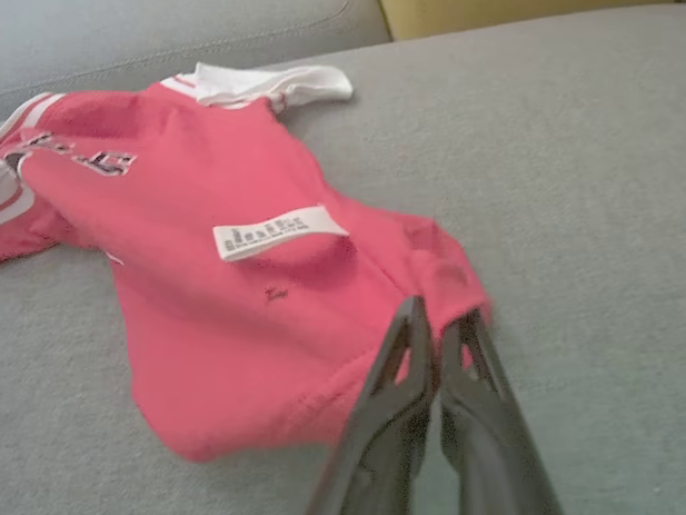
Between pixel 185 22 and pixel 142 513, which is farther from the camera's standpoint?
pixel 185 22

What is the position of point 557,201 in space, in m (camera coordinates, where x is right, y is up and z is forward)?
(0.107, 0.028, 0.262)

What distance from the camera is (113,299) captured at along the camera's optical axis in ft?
0.913

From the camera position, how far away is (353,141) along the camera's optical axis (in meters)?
0.334

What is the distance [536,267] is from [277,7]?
51.2 centimetres

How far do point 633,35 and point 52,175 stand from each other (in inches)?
15.36

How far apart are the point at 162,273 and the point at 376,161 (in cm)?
13.6

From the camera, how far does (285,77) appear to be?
0.375 m

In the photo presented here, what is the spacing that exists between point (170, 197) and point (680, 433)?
24.0 cm

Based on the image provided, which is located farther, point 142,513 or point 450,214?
point 450,214

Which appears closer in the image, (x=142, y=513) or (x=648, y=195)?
(x=142, y=513)

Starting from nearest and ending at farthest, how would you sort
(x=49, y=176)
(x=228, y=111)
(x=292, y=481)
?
(x=292, y=481)
(x=49, y=176)
(x=228, y=111)

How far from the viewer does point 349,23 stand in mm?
634

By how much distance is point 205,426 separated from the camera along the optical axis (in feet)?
0.602

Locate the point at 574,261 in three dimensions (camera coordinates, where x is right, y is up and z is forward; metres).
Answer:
(0.104, -0.002, 0.234)

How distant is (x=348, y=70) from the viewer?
0.411 m

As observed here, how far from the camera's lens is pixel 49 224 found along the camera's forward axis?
0.314m

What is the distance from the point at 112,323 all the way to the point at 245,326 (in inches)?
3.86

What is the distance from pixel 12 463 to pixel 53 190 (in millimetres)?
129

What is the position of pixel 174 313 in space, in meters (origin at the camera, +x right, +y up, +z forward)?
(-0.066, -0.022, 0.229)

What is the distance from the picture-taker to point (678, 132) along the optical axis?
283mm

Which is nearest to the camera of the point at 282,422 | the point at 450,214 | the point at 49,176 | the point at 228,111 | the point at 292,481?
the point at 282,422

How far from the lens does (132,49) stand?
632 millimetres
